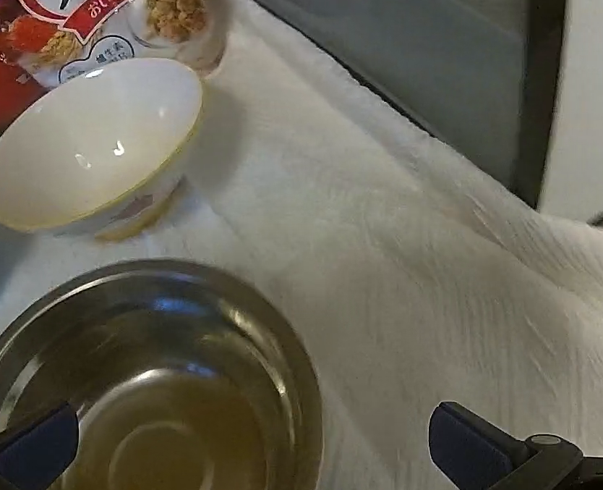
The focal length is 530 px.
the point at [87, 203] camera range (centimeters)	35.0
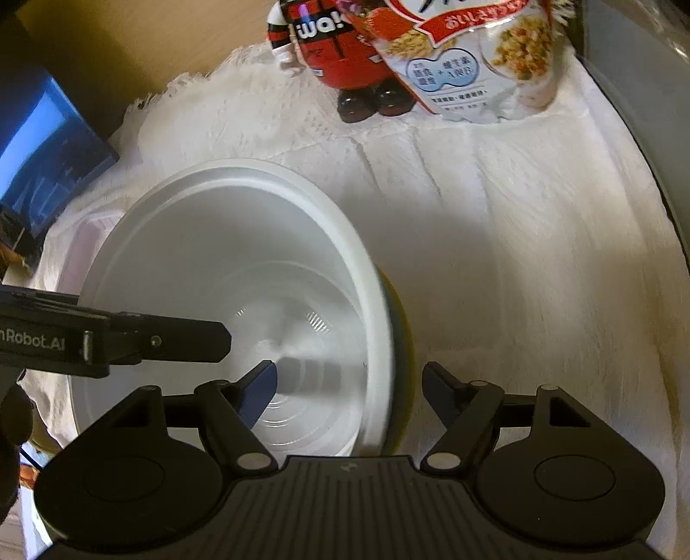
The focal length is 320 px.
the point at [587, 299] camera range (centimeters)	14.8
